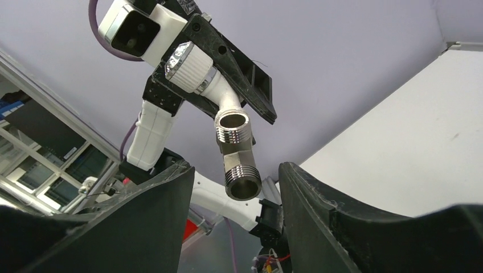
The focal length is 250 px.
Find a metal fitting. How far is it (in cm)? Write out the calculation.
Pixel: (232, 121)
Edge pixels: (223, 157), (252, 153)
Size in the image = √((252 - 223)² + (157 - 153)²) = 29 px
Real size ≈ 1.8 cm
Distance = focal length · real size / size in the image = 250 · 1.8 / 29 = 15.5 cm
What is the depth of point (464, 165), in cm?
49.9
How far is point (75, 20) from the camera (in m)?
0.589
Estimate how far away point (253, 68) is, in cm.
25.6
